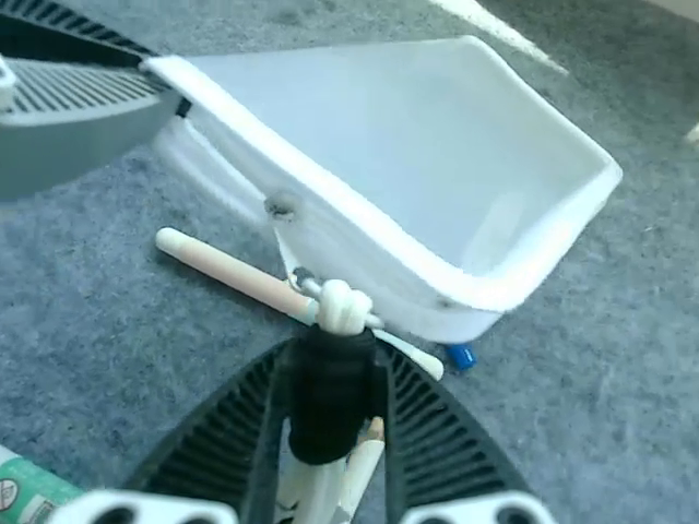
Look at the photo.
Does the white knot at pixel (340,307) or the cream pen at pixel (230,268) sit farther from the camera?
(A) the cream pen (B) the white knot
A

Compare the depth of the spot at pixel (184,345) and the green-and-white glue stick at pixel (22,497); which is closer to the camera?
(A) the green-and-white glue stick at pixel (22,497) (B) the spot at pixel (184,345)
A

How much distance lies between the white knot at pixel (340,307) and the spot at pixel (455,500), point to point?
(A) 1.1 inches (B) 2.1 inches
B

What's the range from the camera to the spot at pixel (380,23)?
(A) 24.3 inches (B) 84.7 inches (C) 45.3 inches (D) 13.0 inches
D

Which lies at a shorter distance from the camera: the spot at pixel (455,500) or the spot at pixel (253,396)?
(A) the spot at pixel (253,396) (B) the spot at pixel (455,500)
B

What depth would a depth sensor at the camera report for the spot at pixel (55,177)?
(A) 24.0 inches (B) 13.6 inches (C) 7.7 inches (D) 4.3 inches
D

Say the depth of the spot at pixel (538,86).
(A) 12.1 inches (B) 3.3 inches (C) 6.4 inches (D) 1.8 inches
A

